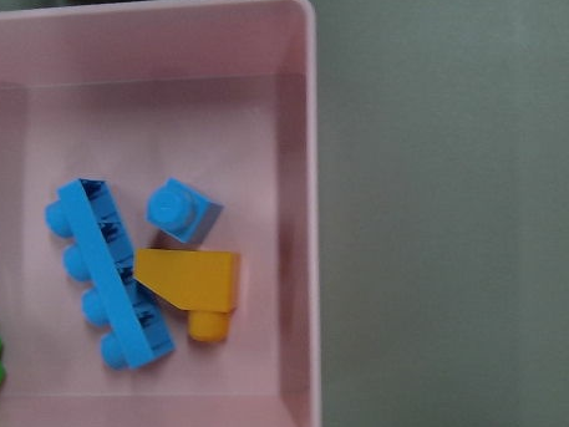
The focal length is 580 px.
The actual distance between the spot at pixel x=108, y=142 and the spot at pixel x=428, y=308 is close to 25.0 cm.
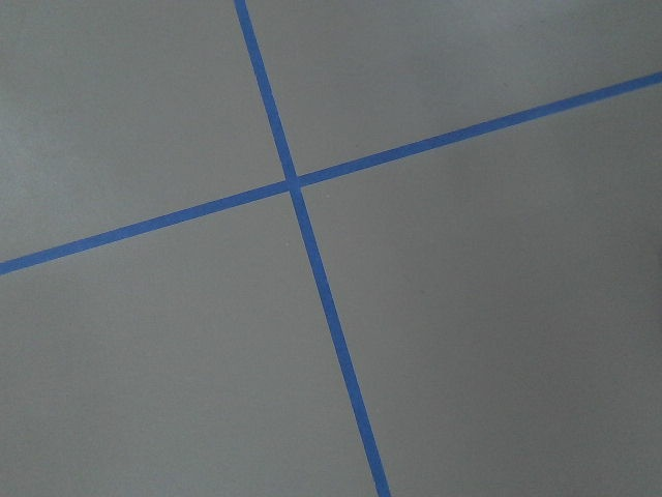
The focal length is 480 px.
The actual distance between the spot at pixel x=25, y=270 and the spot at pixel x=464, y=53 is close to 43.0 cm.
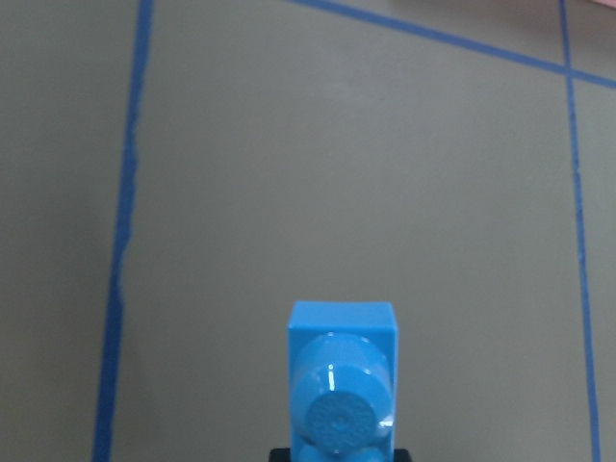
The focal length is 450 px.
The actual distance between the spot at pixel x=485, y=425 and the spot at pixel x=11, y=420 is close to 33.3 cm.
